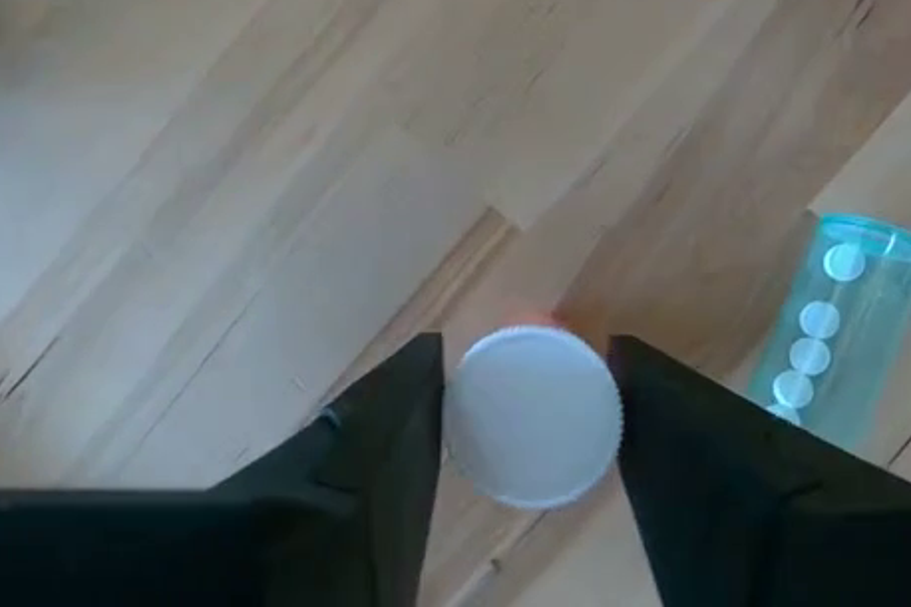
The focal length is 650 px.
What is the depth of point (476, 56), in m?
0.160
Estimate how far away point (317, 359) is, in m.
0.164
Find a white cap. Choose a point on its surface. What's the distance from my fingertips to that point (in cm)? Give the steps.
Where the fingertips would meet: pixel (537, 366), depth ≈ 11.0 cm
White cap: pixel (534, 414), depth ≈ 9.2 cm
Forward = object depth - fingertip depth = 9.2 - 11.0 = -1.8 cm
Right of the fingertips ≈ -0.2 cm
Down from the fingertips ≈ 0.4 cm
Straight-line distance = √(forward² + right² + down²) = √((-1.8)² + (-0.2)² + 0.4²) = 1.9 cm
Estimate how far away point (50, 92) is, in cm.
17.3
